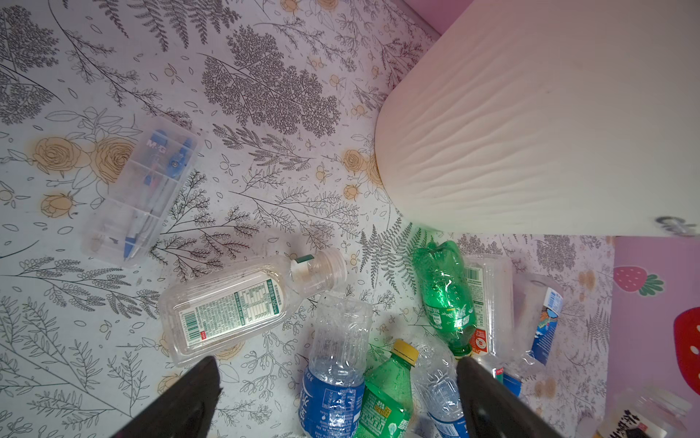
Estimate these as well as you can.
> The blue-labelled bottle at (334, 380) within 11 inches of the fingers' ends?
yes
